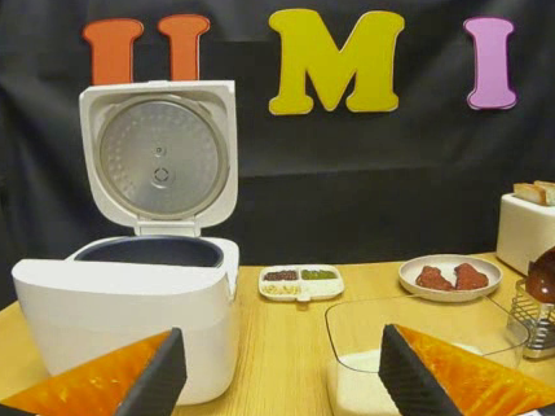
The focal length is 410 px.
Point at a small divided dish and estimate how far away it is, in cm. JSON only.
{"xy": [300, 281], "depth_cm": 70.5}
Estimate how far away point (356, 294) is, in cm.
66.1
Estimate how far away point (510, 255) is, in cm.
70.5
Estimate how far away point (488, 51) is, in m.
0.952
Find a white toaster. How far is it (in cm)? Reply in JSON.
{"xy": [532, 226], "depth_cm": 63.6}
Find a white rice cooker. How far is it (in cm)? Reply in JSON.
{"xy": [128, 306], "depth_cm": 29.8}
